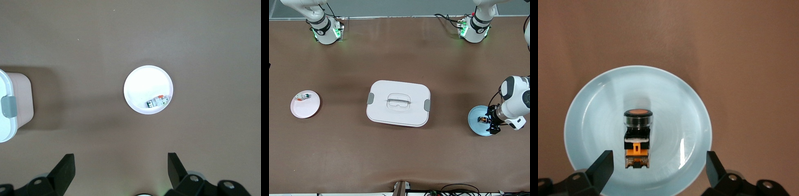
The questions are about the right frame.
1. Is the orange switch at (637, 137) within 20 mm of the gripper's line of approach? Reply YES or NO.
NO.
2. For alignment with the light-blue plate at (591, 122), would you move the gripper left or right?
Left.
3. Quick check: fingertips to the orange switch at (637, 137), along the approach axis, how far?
Approximately 18 mm.
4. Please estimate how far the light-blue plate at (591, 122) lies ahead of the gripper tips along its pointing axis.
Approximately 47 mm.
